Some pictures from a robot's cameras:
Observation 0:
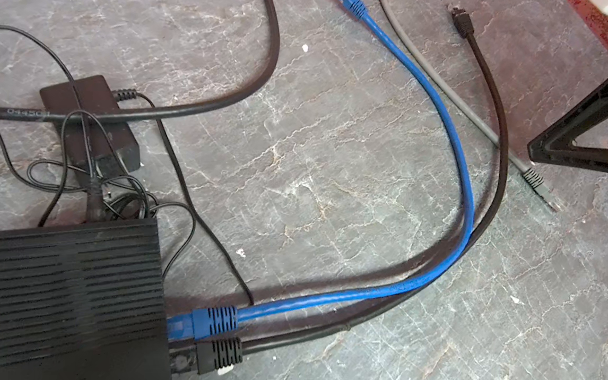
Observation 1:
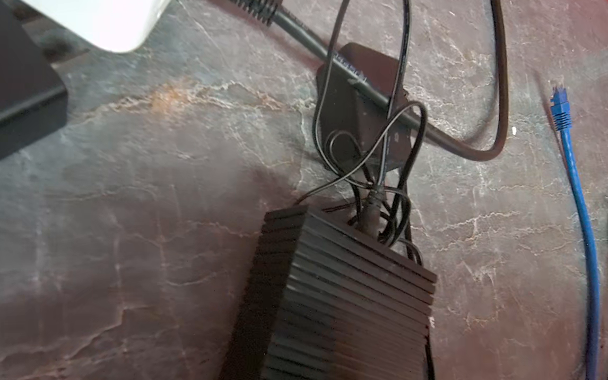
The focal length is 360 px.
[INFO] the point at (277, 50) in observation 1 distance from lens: 6.8 inches
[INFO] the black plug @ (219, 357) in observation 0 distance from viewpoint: 6.5 inches
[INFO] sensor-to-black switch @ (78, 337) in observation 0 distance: 5.4 inches
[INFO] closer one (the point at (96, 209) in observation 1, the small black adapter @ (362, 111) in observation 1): the point at (96, 209) in observation 1
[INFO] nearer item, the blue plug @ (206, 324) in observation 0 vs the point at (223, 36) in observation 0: the blue plug @ (206, 324) in observation 0
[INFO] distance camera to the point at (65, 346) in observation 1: 3.8 inches
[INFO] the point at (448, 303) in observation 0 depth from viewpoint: 10.0 inches
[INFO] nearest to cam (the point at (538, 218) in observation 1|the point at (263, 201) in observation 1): the point at (263, 201) in observation 1
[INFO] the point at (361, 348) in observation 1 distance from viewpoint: 4.6 inches
